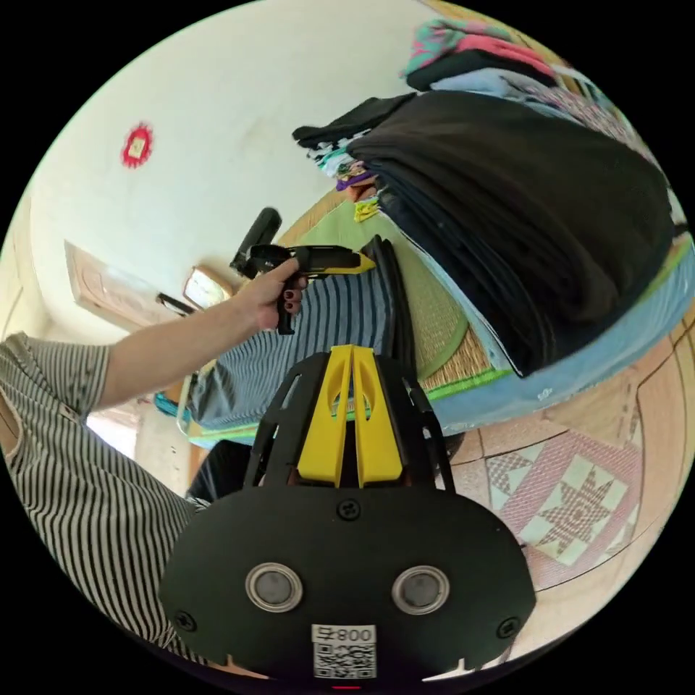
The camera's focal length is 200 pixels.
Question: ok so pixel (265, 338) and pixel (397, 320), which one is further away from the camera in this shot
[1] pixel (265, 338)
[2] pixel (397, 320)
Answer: 1

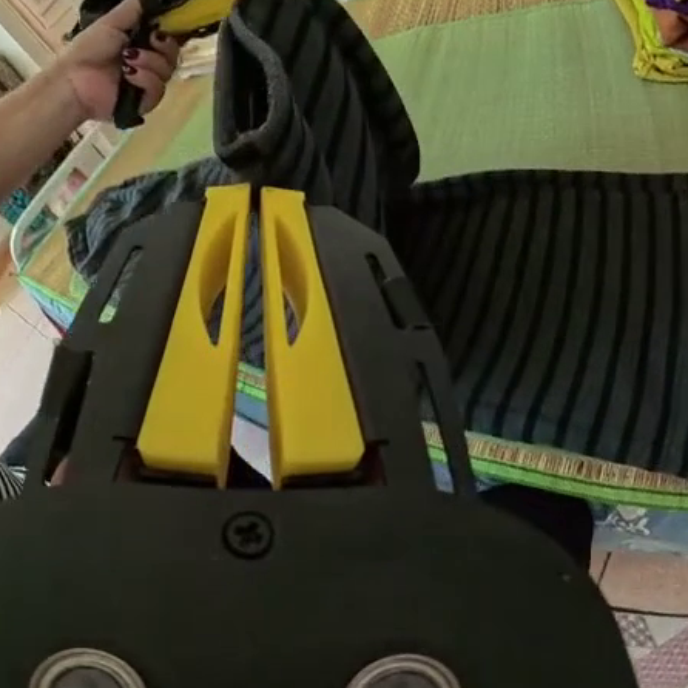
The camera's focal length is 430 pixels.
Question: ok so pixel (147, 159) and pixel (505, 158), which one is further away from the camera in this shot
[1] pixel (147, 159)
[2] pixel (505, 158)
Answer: 1

